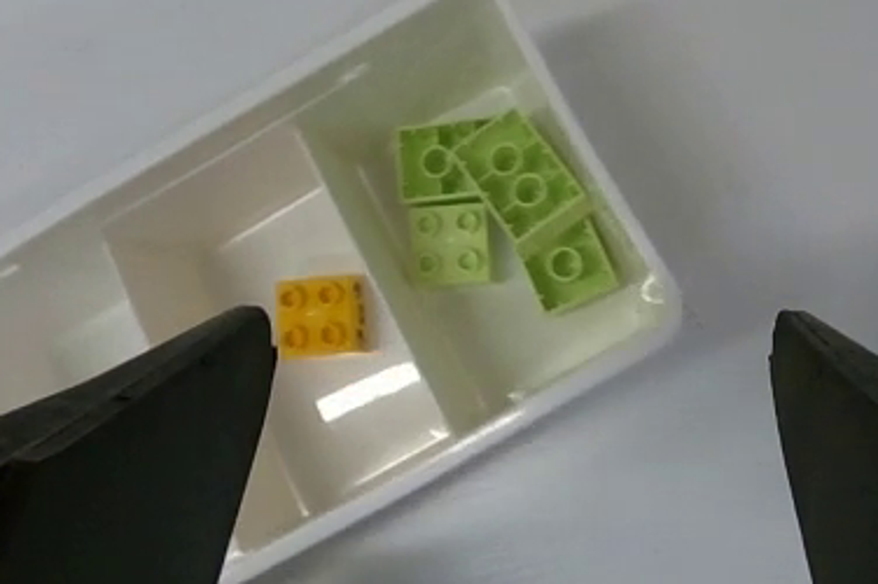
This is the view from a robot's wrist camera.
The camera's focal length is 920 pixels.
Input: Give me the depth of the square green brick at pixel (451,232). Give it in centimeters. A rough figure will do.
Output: 37 cm
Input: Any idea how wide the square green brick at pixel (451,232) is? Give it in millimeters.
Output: 31 mm
